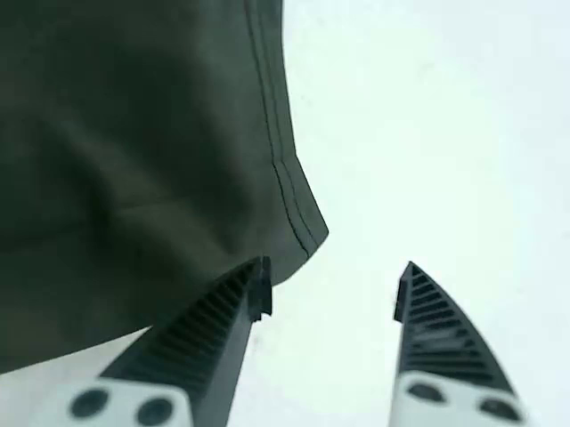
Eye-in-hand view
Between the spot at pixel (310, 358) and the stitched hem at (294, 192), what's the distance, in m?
0.082 meters

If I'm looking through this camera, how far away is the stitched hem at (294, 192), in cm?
19.4 centimeters

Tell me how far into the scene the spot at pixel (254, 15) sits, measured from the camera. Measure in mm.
182 millimeters

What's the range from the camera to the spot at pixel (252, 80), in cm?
18.3 centimeters

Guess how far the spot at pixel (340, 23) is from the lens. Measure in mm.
198 millimeters

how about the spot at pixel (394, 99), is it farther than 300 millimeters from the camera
No

